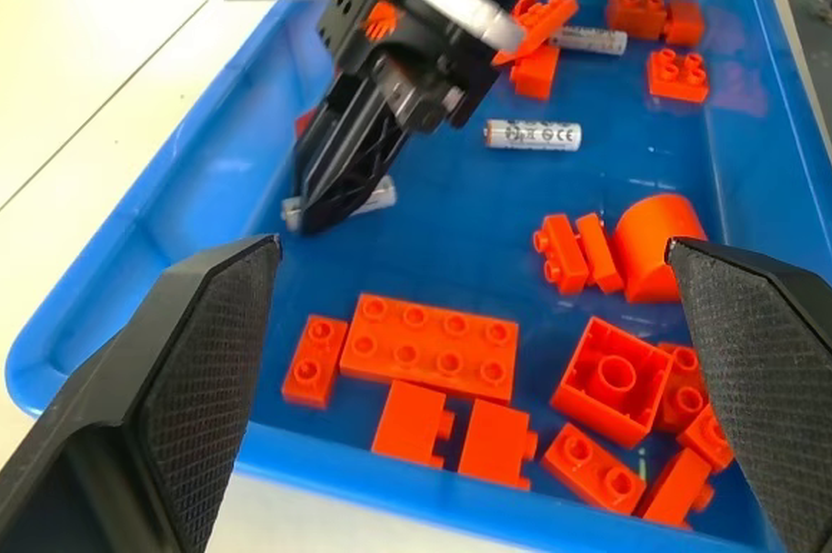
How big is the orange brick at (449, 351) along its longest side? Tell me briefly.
5.9 centimeters.
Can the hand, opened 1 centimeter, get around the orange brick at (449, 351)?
No
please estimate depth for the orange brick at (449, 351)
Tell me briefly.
About 19.4 centimeters from the camera.
